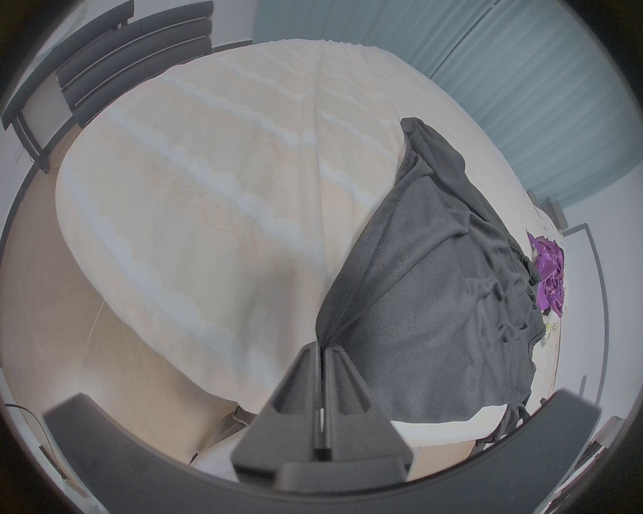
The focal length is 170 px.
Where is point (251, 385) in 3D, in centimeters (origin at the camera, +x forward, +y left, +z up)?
(8.5, 4.2, -7.7)

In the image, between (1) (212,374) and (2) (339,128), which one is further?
(2) (339,128)

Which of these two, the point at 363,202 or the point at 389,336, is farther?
the point at 363,202

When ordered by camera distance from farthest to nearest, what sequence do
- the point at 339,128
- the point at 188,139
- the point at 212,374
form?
the point at 339,128 > the point at 188,139 > the point at 212,374

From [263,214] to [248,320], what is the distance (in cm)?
6.4

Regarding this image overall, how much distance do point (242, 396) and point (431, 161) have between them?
0.280 m

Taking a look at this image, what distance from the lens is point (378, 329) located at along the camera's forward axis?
4.09 inches

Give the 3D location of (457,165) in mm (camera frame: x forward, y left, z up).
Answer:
(168, -172, 114)

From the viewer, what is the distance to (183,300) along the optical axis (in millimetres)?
80

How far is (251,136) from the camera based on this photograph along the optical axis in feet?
0.393

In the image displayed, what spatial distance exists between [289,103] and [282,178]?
0.109 metres

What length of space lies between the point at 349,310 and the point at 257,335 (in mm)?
56

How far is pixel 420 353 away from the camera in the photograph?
0.109 m

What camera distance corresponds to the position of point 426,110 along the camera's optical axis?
0.926 ft

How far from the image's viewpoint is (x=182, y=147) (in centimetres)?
9.8

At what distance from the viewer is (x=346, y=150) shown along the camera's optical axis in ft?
0.482

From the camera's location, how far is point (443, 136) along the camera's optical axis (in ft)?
0.845

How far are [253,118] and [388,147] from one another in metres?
0.146

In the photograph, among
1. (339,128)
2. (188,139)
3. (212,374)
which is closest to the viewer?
(212,374)

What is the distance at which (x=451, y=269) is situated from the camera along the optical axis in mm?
133

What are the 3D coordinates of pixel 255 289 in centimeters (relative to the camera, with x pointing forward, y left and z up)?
(9.4, 3.7, -1.9)

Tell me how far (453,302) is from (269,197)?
168 mm

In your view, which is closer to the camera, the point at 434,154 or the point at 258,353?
the point at 258,353
